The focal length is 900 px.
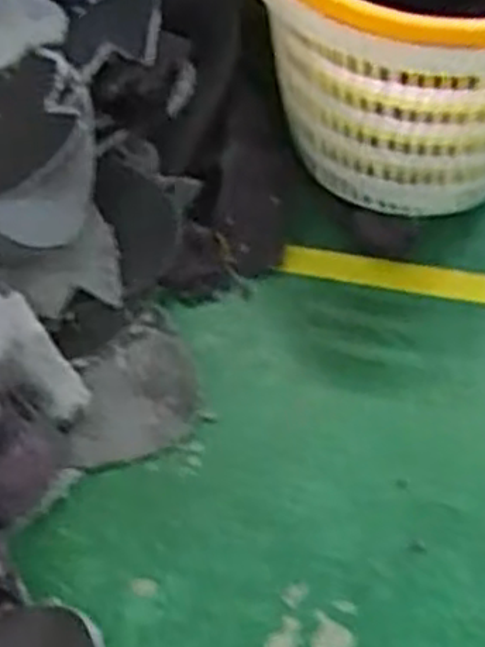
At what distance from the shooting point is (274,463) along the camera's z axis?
1040 millimetres

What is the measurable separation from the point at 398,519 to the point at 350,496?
0.057 meters

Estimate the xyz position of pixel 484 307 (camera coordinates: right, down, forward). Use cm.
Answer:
(29.3, -1.8, 112.3)

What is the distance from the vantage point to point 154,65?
3.600ft

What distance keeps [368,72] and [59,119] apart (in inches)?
14.49

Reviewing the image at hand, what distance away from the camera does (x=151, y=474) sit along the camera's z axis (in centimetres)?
104.1

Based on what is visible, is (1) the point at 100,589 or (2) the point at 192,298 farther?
(2) the point at 192,298

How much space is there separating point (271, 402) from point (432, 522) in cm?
22.6

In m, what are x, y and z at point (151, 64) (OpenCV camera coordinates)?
(-0.111, -0.313, 1.095)

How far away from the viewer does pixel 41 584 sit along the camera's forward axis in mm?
950

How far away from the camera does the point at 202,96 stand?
1147 mm

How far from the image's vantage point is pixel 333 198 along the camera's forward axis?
1.206 metres

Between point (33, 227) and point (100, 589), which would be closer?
point (100, 589)

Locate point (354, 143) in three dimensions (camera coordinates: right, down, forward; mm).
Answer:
(135, -219, 1121)

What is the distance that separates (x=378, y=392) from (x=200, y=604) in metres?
0.324

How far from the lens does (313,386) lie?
108.2 cm

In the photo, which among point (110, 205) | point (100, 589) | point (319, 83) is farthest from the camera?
point (110, 205)

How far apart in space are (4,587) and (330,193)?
25.13 inches

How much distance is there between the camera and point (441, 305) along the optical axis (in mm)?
1132

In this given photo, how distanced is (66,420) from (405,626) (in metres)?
0.438

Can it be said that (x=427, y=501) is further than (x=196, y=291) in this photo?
No

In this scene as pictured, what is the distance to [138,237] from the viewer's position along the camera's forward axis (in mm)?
1198

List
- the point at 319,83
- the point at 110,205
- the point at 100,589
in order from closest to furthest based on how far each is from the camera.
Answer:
the point at 100,589 → the point at 319,83 → the point at 110,205
